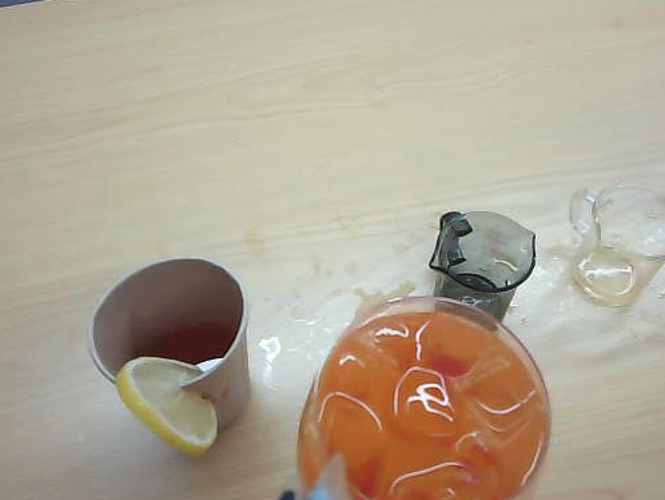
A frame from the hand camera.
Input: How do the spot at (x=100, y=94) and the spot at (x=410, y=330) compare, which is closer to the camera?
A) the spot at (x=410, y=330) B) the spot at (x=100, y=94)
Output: A)
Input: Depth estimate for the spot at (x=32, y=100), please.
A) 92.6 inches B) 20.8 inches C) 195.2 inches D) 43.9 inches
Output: B)
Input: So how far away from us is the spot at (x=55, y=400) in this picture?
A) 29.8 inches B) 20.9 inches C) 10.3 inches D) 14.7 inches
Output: D)
